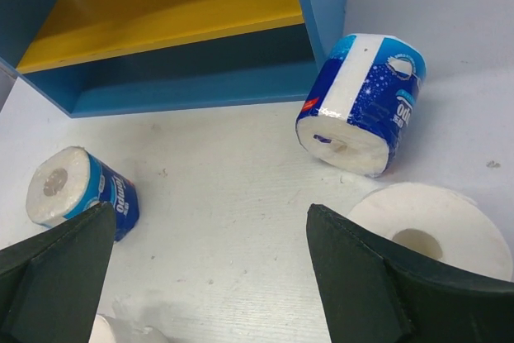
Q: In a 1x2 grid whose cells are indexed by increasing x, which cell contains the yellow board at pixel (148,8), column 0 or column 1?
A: Column 0
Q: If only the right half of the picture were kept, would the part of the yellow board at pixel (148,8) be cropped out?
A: Yes
